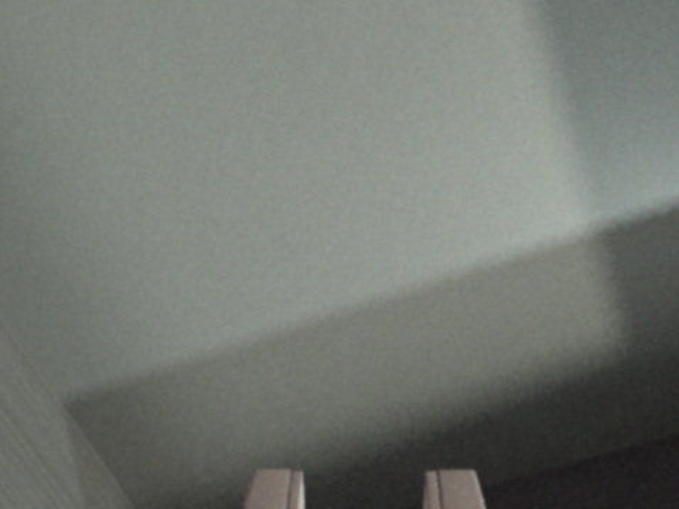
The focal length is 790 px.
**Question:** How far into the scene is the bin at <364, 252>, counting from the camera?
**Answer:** Its depth is about 23.4 cm.

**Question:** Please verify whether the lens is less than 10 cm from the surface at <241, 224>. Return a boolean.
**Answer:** False

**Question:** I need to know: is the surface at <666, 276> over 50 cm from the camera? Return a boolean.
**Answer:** False

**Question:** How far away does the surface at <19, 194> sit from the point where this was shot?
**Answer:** The surface at <19, 194> sits about 22.8 cm away.

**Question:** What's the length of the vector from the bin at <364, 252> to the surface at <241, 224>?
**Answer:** The distance is about 3.7 cm.

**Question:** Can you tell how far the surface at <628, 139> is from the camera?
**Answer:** The depth is 21.6 cm.

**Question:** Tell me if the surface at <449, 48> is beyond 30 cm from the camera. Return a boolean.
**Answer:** False

